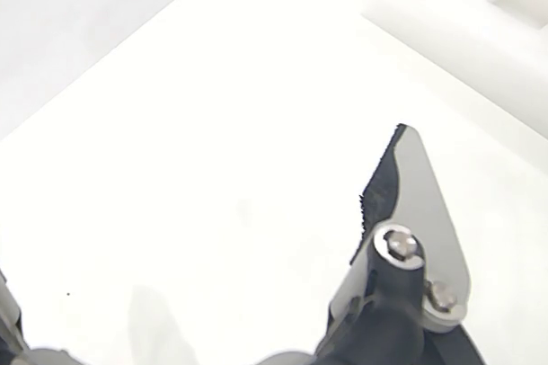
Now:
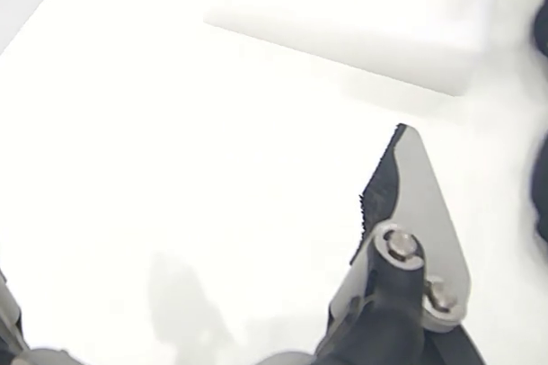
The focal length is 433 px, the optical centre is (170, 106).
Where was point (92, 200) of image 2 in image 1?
[256, 149]
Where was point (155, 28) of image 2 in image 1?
[335, 11]
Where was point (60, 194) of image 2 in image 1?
[224, 135]
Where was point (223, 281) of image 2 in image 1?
hidden
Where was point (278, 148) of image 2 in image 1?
[452, 150]
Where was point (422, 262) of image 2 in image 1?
on the gripper
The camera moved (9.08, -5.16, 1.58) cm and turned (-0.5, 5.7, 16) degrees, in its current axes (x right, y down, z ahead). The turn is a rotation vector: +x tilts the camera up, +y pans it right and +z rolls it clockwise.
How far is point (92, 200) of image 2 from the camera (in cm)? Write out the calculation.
Match in image 1: (256, 149)
Lens distortion: small
Without the rotation = (256, 149) rotated by (0.5, -5.7, -16) degrees = (220, 126)
Disparity in x = 220 - 92 = 128 px
Pixels from centre = 220 - 170 = 50 px
Depth = (focal length * move right - pixels from centre * move ahead) / disparity = (433 * 9.08 - 50 * 1.58) / 128 = (3931.64 - 79) / 128 = 3852.64 / 128 = 30.1 cm
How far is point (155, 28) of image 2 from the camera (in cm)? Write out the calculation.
Match in image 1: (335, 11)
Lens distortion: small
Without the rotation = (335, 11) rotated by (0.5, -5.7, -16) degrees = (256, -25)
Disparity in x = 256 - 155 = 101 px
Pixels from centre = 256 - 170 = 86 px
Depth = (focal length * move right - pixels from centre * move ahead) / disparity = (433 * 9.08 - 86 * 1.58) / 101 = (3931.64 - 135.88) / 101 = 3795.76 / 101 = 37.6 cm
